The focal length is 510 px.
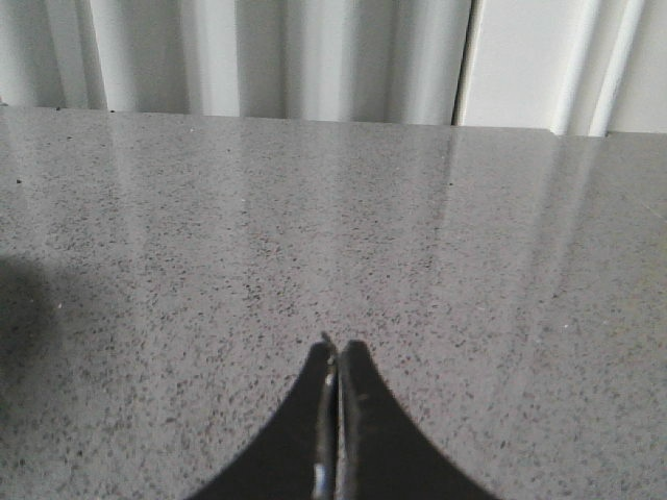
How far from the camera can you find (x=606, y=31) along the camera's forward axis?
599mm

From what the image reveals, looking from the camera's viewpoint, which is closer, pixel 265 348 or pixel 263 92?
pixel 265 348

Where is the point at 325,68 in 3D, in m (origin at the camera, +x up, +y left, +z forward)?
(0.214, 0.015, 0.639)

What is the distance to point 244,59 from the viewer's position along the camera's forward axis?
2.039 feet

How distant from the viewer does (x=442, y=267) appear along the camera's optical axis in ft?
1.15

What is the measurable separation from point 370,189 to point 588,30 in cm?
34.6

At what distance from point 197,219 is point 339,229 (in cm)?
11.0

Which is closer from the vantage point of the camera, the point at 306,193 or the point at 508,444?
the point at 508,444

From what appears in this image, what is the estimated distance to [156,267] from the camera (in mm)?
333

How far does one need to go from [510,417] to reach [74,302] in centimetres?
24.2

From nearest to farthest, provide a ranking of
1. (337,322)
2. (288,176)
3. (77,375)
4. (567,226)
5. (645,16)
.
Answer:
(77,375)
(337,322)
(567,226)
(288,176)
(645,16)

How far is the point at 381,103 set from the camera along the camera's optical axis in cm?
67.5

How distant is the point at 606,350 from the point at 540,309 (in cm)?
4.3

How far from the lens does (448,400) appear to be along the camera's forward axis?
24.3cm

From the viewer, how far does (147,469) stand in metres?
0.20

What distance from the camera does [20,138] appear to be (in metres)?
0.54

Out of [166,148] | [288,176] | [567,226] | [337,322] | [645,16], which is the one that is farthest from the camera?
[645,16]

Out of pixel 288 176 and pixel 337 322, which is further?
pixel 288 176

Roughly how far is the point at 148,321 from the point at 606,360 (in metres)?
0.25

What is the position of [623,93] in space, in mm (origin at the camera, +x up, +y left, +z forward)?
(184, -360, 648)

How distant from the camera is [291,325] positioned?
0.940 ft

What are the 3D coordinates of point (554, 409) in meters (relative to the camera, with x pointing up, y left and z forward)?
(-0.080, -0.102, 0.241)

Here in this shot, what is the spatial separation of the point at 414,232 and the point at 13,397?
274mm
